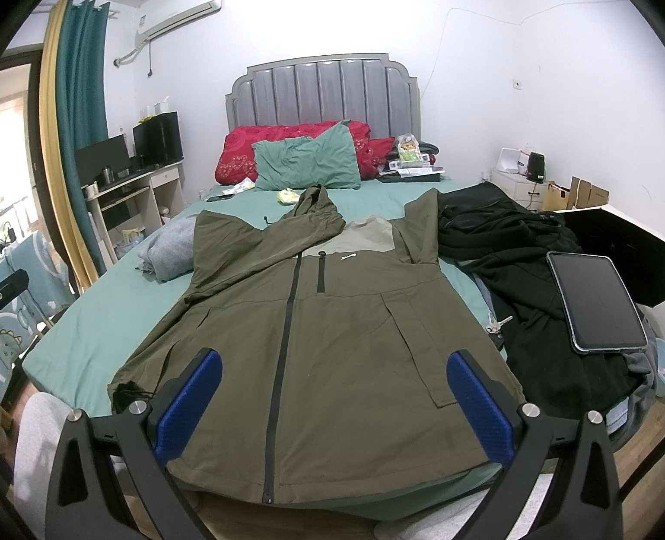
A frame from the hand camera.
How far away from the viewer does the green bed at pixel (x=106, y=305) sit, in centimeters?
Depth: 55 cm.
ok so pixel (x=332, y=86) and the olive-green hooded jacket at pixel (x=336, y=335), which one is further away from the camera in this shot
Pixel (x=332, y=86) sits farther back.
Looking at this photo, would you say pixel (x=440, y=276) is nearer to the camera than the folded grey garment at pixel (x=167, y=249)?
yes
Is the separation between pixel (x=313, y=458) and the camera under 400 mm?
yes
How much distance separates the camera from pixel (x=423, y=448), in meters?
It's roughly 0.24 m from the lens.
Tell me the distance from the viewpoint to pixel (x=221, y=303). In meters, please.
0.52 m.
